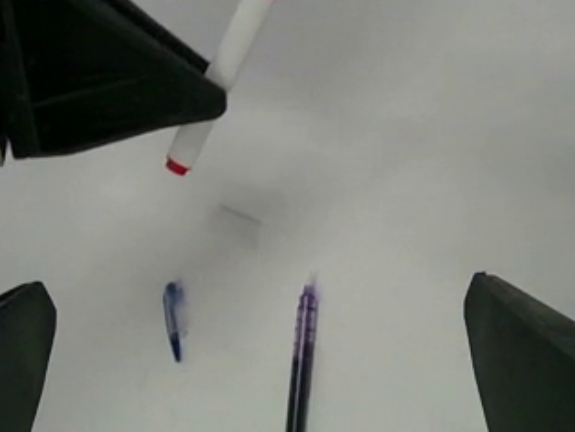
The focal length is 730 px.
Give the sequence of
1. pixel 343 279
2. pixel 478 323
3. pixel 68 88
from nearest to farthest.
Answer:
1. pixel 478 323
2. pixel 68 88
3. pixel 343 279

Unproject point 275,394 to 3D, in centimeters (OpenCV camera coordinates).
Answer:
(-0.6, 9.3, 37.9)

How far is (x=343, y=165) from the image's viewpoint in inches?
15.75

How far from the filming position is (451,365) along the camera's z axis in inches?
12.67

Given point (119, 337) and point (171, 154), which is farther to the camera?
point (119, 337)

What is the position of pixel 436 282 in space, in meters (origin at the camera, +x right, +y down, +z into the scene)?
(0.070, 0.031, 0.340)

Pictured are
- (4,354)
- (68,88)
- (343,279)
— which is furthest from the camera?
(343,279)

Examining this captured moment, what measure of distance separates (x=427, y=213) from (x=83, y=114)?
171 millimetres

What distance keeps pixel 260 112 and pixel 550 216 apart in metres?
0.206

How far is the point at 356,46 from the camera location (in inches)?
16.69

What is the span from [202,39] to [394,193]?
0.229 m

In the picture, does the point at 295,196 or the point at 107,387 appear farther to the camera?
the point at 107,387

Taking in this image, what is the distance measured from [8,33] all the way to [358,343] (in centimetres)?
21.3

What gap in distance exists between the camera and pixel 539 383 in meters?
0.108

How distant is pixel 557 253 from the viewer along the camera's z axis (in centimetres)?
30.7

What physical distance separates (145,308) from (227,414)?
0.106 metres

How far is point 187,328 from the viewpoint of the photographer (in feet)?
1.435

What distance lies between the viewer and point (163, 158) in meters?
0.511

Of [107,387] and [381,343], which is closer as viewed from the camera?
[381,343]

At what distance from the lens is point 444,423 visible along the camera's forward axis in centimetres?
31.6

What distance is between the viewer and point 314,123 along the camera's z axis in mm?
426

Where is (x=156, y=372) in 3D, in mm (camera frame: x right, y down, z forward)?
(-80, 95, 443)

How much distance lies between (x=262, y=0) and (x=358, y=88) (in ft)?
0.459
